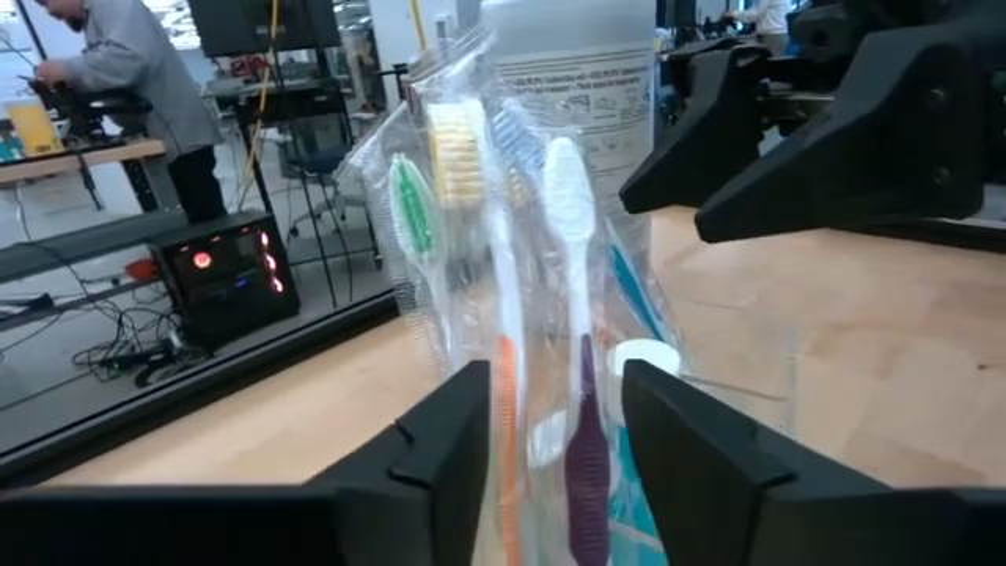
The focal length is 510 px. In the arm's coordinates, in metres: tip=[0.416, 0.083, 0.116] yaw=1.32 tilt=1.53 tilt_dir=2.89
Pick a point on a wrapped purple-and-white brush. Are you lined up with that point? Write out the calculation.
Wrapped purple-and-white brush: pixel (574, 268)
Going straight down, the gripper lands at: (556, 432)
Gap right in the picture ≈ 0.007 m
Gap up in the picture ≈ 0.021 m
Picture right, in the arm's axes = (cos(yaw), sin(yaw)) = (cos(1.32), sin(1.32)) = (0.248, 0.969)
Picture up, in the arm's axes = (-sin(yaw), cos(yaw)) = (-0.969, 0.248)
Move = gap right × picture right + gap up × picture up = 0.007 × (0.248, 0.969) + 0.021 × (-0.969, 0.248) = (-0.019, 0.012) m
Goal = tip + move = (0.416, 0.083) + (-0.019, 0.012) = (0.397, 0.095) m
Distance to move = √((-0.019)² + 0.012²) = 0.022 m
Lined up (within 0.02 m)? 0.022 ≥ 0.02, so no
